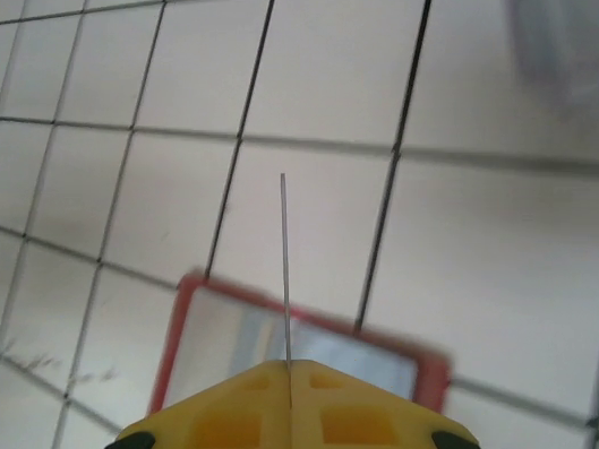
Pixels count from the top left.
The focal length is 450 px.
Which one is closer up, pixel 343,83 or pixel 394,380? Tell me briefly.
Looks like pixel 394,380.

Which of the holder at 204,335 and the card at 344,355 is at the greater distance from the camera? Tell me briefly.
That's the holder.

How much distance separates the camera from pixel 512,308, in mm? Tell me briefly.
It's about 193 millimetres away.

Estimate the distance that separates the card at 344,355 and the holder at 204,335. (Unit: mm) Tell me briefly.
The distance is about 88 millimetres.

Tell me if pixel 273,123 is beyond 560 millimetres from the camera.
No.

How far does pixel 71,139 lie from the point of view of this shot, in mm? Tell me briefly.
356 millimetres.

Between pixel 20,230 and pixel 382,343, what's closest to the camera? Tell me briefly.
Pixel 382,343 is the nearer one.

